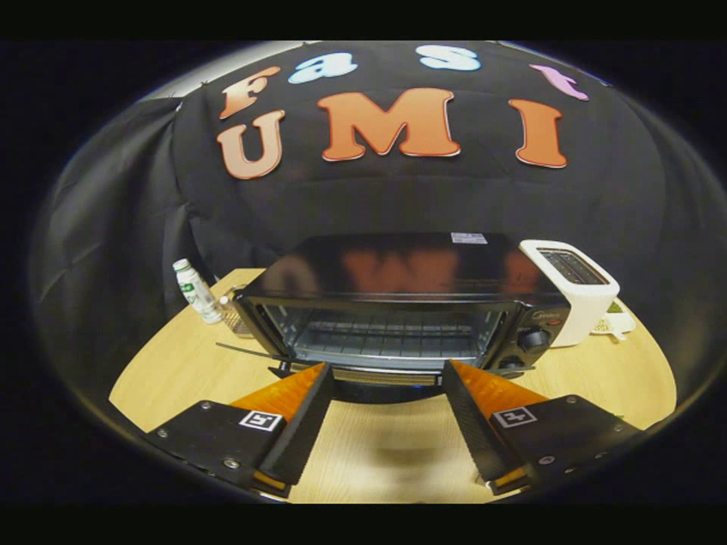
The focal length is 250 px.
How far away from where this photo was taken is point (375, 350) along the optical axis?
1.212 feet

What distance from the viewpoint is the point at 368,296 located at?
24.3 centimetres

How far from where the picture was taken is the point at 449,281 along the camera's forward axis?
0.255m

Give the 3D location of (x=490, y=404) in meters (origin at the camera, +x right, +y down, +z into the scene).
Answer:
(0.054, 0.067, 0.083)

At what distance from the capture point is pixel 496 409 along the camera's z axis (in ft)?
0.257

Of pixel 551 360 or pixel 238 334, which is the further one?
pixel 238 334

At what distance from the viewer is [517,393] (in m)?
0.087

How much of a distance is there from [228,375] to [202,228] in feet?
2.822

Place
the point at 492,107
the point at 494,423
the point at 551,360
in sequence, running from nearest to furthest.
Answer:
the point at 494,423
the point at 551,360
the point at 492,107

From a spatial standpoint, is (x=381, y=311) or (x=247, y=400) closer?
(x=247, y=400)

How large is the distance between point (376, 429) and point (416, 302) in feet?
0.724

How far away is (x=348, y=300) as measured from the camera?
242mm

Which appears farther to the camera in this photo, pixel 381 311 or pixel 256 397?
pixel 381 311

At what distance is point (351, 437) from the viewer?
26.4cm

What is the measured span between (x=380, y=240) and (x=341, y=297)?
0.195m

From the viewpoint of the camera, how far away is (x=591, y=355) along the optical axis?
273 millimetres

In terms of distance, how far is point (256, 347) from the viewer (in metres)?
0.485

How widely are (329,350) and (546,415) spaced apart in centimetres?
35.7

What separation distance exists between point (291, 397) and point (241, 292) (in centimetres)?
21.4

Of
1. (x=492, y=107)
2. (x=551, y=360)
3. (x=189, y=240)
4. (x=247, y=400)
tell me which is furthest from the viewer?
(x=189, y=240)

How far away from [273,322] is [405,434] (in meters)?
0.251

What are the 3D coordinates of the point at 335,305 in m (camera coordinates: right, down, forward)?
(-0.028, 0.038, 0.247)

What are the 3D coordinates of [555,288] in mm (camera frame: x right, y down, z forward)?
(212, 18, 215)
